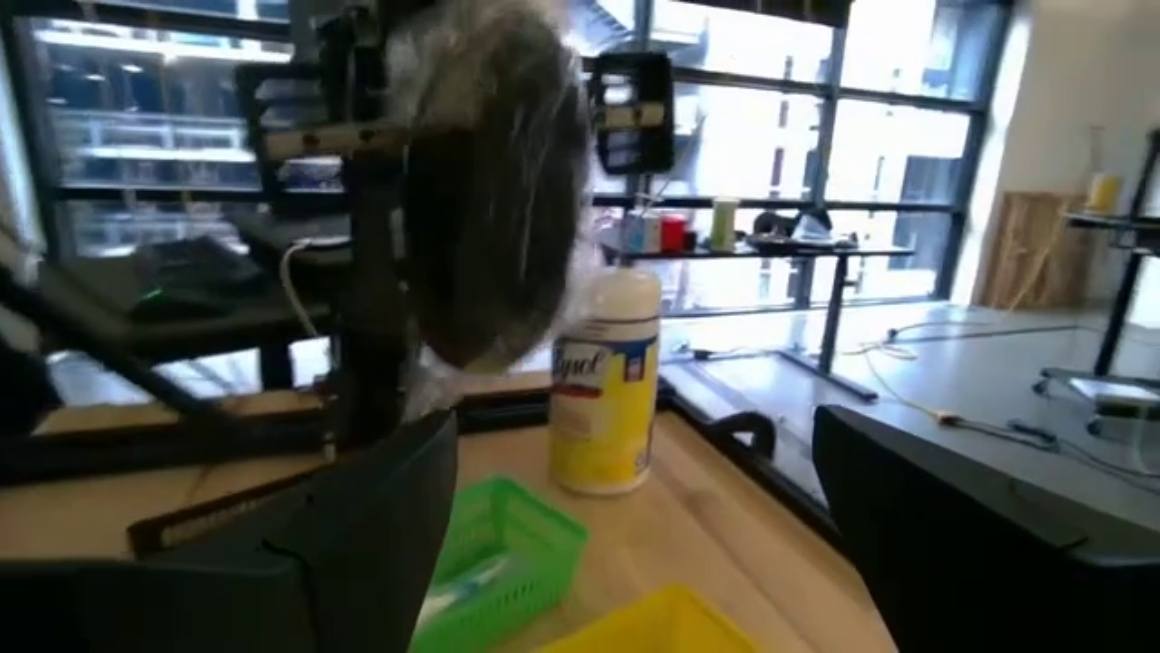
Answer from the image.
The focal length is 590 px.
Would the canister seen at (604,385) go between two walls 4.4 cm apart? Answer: nope
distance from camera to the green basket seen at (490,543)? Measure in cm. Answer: Roughly 49.4 cm.
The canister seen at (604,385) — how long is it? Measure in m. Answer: Roughly 0.219 m at its longest.
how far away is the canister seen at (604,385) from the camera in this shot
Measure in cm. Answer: Around 54.2 cm.
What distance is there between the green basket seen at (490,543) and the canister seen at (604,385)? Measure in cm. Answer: Straight line: 16.8 cm.
